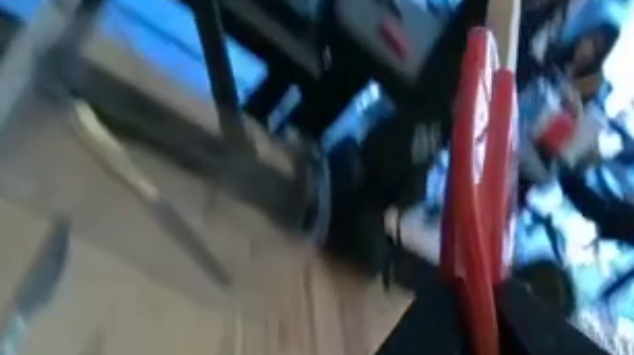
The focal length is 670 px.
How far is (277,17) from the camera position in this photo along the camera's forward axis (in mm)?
1031

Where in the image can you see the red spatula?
(480,151)

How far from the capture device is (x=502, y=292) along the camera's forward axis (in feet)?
0.314

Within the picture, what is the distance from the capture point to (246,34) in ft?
3.288

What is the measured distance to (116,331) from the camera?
1.651ft

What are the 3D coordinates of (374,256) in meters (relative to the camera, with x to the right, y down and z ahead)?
(0.070, 0.094, 0.790)

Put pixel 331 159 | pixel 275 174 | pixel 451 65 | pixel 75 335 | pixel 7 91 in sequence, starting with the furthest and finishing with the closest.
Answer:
pixel 331 159, pixel 275 174, pixel 451 65, pixel 7 91, pixel 75 335

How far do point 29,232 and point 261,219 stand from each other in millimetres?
260

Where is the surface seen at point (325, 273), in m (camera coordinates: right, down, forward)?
(0.011, 0.105, 0.739)

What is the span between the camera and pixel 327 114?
3.415 ft

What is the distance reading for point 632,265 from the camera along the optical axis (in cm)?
314.7

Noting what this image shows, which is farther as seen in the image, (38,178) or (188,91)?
(188,91)

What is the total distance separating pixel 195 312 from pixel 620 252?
2.925 metres

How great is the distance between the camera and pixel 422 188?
0.718m

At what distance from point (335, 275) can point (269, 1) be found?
0.475 meters

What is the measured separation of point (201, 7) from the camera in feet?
2.003

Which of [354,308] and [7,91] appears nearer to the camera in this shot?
[7,91]

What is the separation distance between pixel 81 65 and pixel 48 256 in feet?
0.766
